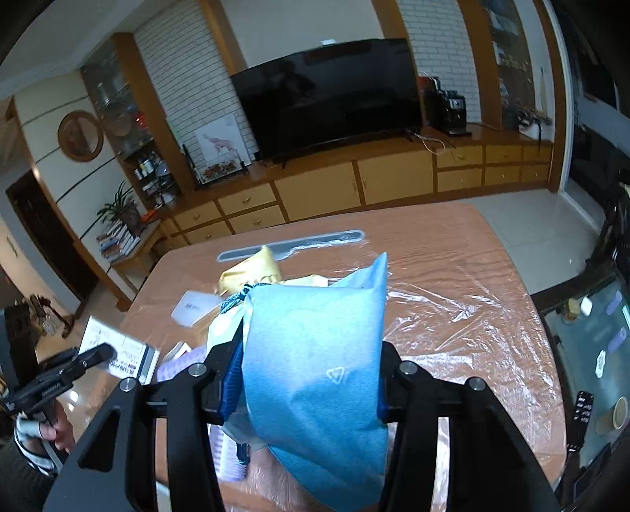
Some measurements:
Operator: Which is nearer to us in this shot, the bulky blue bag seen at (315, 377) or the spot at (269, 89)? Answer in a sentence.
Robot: Depth-wise, of the bulky blue bag seen at (315, 377) and the spot at (269, 89), the nearer is the bulky blue bag seen at (315, 377).
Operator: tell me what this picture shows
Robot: a black gripper holds a soft blue item over a plastic-covered table, with a big tv and wooden cabinets along the wall behind.
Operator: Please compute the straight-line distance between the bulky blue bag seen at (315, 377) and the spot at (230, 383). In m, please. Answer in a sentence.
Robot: Going straight from the bulky blue bag seen at (315, 377) to the spot at (230, 383) covers 0.029 meters.
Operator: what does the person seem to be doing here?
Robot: handling soft items with grippers
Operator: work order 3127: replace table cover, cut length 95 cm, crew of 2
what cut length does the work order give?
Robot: 95 cm
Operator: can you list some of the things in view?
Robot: tv, cabinets, table, books, plant, coffee machine, remote
